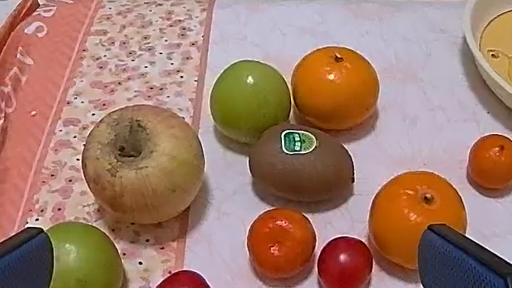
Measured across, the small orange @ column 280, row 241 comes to 4 centimetres.
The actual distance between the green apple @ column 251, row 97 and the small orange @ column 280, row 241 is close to 10 centimetres.
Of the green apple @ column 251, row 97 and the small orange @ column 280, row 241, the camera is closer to the small orange.
